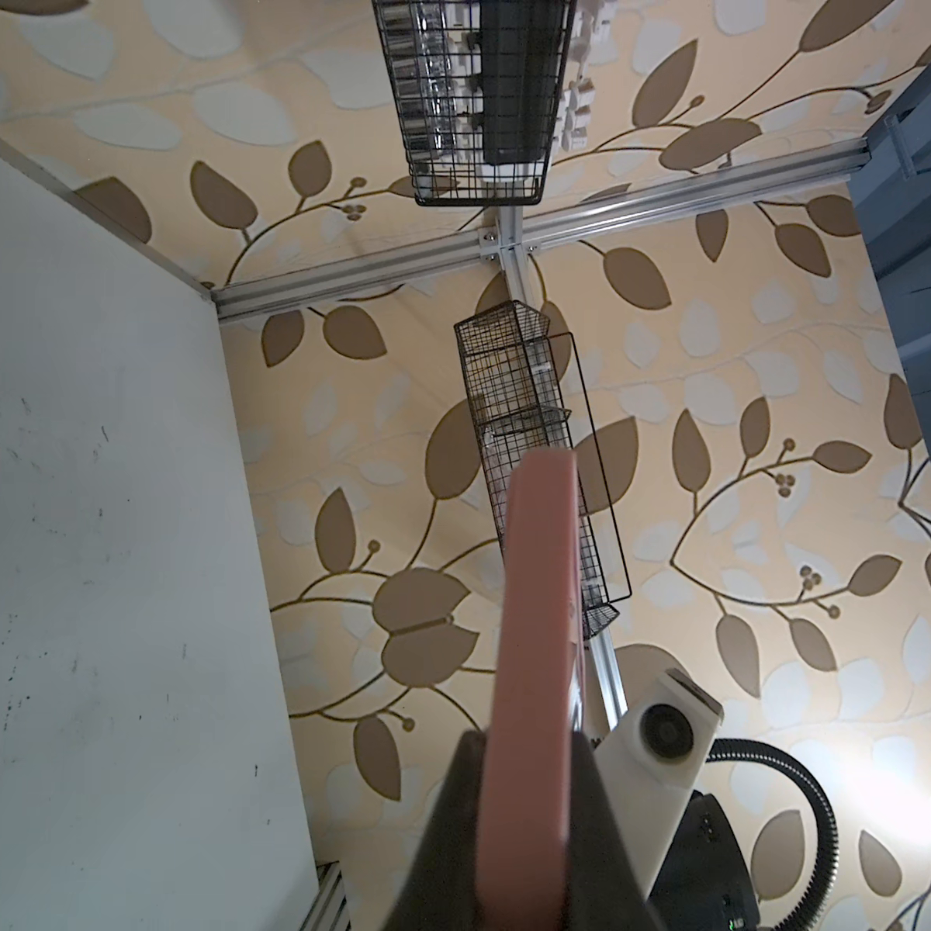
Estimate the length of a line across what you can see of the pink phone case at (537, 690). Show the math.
Physical span ≈ 1.0 cm
Edge pixels: (495, 688), (570, 692)
Span in pixels = sqrt((570 - 495)^2 + (692 - 688)^2) = 75 px
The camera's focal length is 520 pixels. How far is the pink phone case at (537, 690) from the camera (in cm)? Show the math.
Depth = focal length * physical span / span in pixels = 520 * 1.0 / 75 = 6.9 cm
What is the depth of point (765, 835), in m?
0.691
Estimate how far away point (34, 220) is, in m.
0.418
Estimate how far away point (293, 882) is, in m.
0.574
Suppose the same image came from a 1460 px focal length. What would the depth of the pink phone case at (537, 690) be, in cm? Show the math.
Depth = focal length * physical span / span in pixels = 1460 * 1.0 / 75 = 19.5 cm
